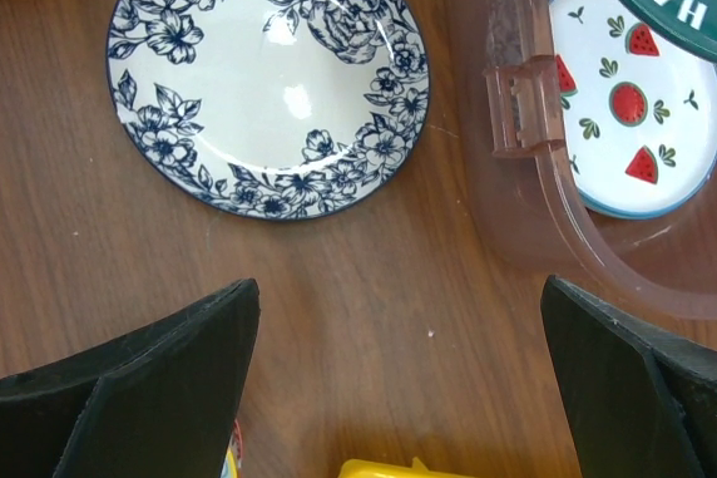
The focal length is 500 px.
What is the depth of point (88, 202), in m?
0.317
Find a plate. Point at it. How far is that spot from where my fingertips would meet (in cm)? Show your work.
Where the fingertips would meet: pixel (398, 289), depth ≈ 14.9 cm
Plate: pixel (270, 77), depth ≈ 35.1 cm
Forward = object depth - fingertip depth = 35.1 - 14.9 = 20.2 cm
Right of the fingertips ≈ -9.4 cm
Down from the fingertips ≈ -12.7 cm
Distance = √(forward² + right² + down²) = √(20.2² + (-9.4)² + (-12.7)²) = 25.6 cm
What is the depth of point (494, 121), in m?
0.247
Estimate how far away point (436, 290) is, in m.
0.380
